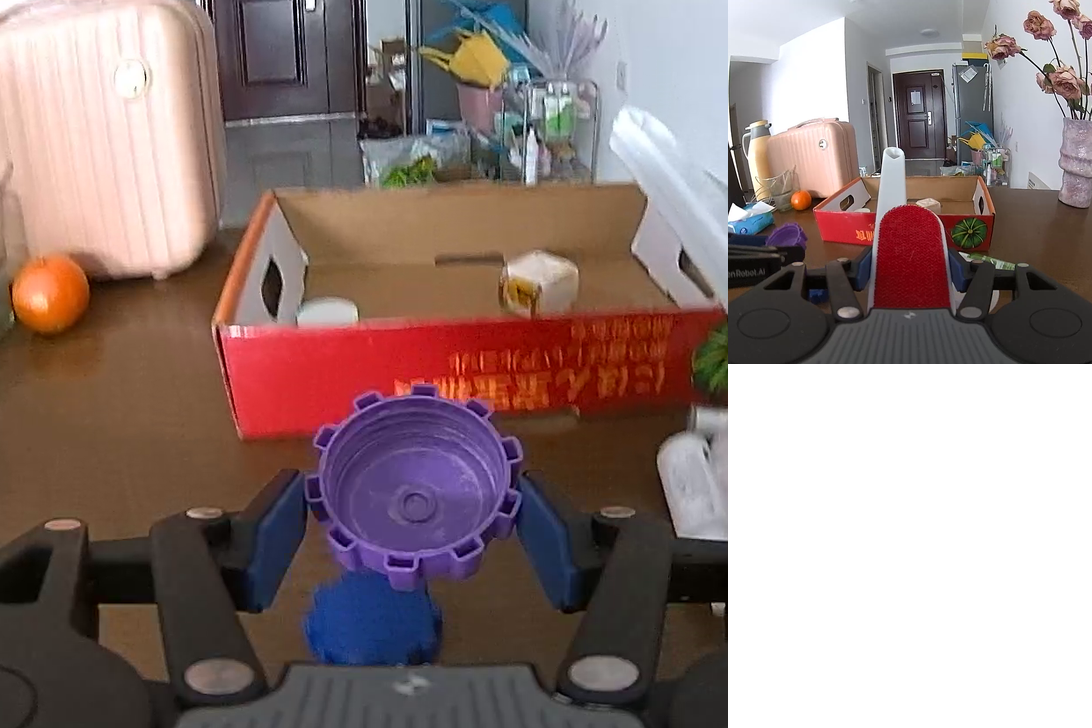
Q1. Is the darker blue cap seen at (372, 621) or is the purple toothed cap seen at (416, 499) the farther one from the camera? Reply in plain English.
A1. I think the darker blue cap.

Q2. I'm trying to tell which is farther from the camera, the spot at pixel (326, 356) or the small pale carton seen at (539, 283). Reply in plain English.
A2. The small pale carton seen at (539, 283) is the more distant one.

Q3. For this image, is the spot at pixel (671, 274) less than 0.6 metres away from the camera?
A3. yes

Q4. depth from camera for the spot at pixel (427, 137)
Reply in plain English.
A4. The depth is 2.789 metres.

Q5. If I drew a straight line from the purple toothed cap seen at (416, 499) to the small pale carton seen at (539, 283), how long would it be? Reply in plain English.
A5. About 0.312 metres, straight-line.

Q6. Figure out whether the spot at pixel (370, 82) or the spot at pixel (616, 439) is nearer the camera. Reply in plain English.
A6. That's the spot at pixel (616, 439).

Q7. Could you work out the distance between the spot at pixel (326, 356) and the spot at pixel (427, 137)? Reply in plain English.
A7. Roughly 2.669 metres in a straight line.

Q8. How far away from the viewer does the spot at pixel (178, 406) sit? Reply in plain English.
A8. Maybe 0.397 metres.

